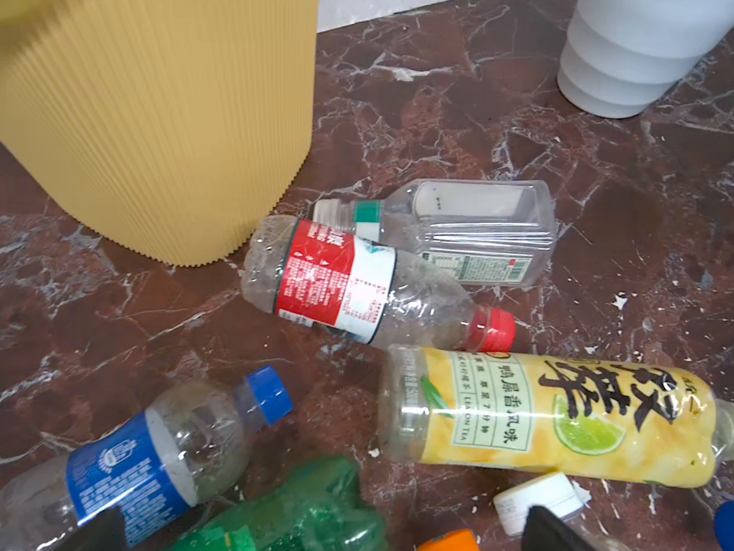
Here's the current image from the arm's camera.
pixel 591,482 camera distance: 0.259 m
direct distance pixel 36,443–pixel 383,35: 0.492 m
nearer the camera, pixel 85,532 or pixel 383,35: pixel 85,532
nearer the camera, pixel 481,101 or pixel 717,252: pixel 717,252
